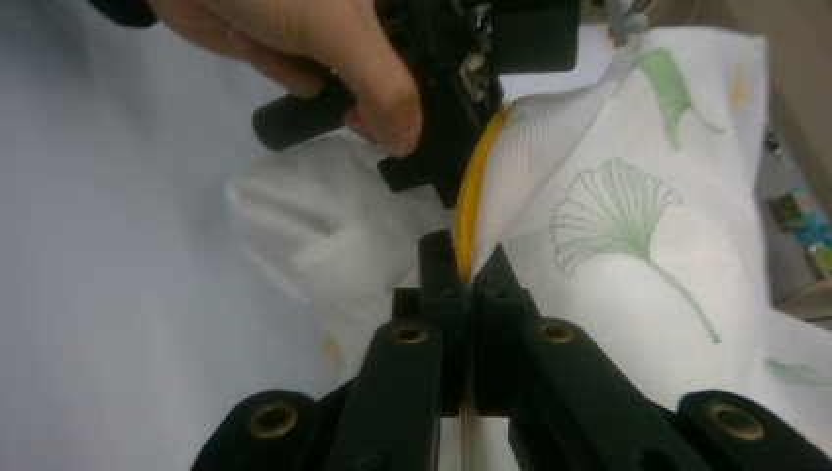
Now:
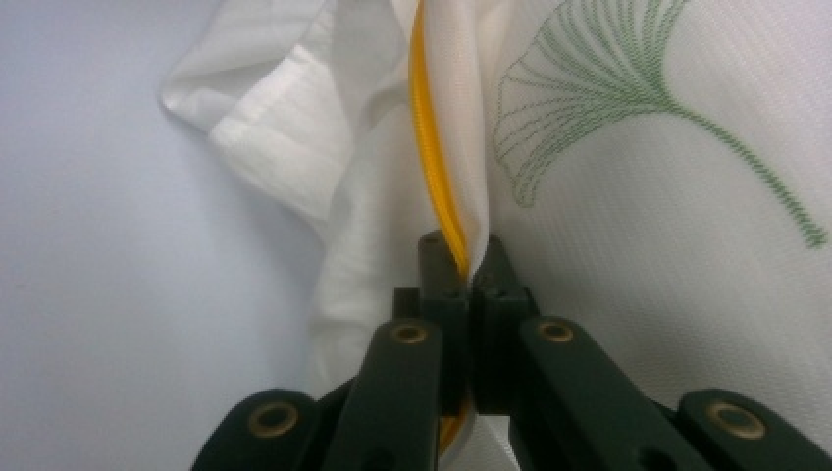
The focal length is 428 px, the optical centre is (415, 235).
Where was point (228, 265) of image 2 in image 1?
[274, 347]
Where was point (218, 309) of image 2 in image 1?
[264, 380]
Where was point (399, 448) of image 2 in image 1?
on the gripper
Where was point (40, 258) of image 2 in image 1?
[143, 334]
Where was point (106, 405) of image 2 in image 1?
[180, 449]
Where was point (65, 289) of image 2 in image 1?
[158, 358]
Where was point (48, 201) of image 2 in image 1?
[151, 291]
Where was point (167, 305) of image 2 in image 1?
[228, 374]
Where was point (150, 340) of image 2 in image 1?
[214, 401]
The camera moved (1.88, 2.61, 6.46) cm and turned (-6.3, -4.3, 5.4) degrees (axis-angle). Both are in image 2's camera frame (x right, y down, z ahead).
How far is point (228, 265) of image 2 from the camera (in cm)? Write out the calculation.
In image 1: (274, 347)
Lens distortion: small
With the camera's turn undone = (274, 347) rotated by (6.3, 4.3, -5.4) degrees = (320, 307)
Disparity in x = 320 − 228 = 92 px
Pixels from centre = 320 − 415 = -95 px
Depth = (focal length × move right − pixels from centre × move ahead) ÷ disparity = (428 × 1.88 − (-95) × 6.46) ÷ 92 = (804.64 − (-613.7)) ÷ 92 = 1418.34 ÷ 92 = 15.4 cm
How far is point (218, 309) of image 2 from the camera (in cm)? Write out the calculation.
In image 1: (264, 380)
Lens distortion: small
With the camera's turn undone = (264, 380) rotated by (6.3, 4.3, -5.4) degrees = (315, 338)
Disparity in x = 315 − 218 = 97 px
Pixels from centre = 315 − 415 = -100 px
Depth = (focal length × move right − pixels from centre × move ahead) ÷ disparity = (428 × 1.88 − (-100) × 6.46) ÷ 97 = (804.64 − (-646)) ÷ 97 = 1450.64 ÷ 97 = 15.0 cm
